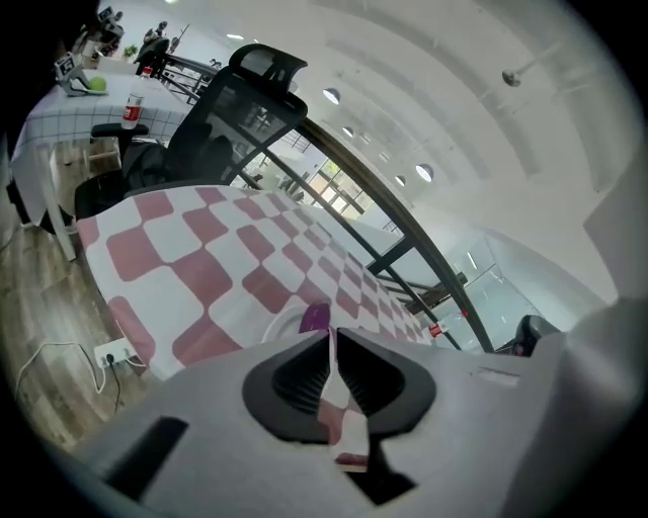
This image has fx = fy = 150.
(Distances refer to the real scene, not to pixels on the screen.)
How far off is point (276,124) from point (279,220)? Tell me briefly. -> My estimate is 36.9 centimetres.
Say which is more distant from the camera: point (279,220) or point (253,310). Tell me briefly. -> Point (279,220) is further away.
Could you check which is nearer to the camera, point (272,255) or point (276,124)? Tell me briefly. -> Point (272,255) is closer to the camera.
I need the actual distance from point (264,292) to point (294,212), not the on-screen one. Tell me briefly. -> About 35.6 centimetres apart.
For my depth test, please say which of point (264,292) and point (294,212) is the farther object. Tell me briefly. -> Point (294,212) is more distant.
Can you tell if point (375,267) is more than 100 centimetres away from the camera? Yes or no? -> No
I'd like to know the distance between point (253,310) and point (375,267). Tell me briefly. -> Somewhere around 64.5 centimetres.
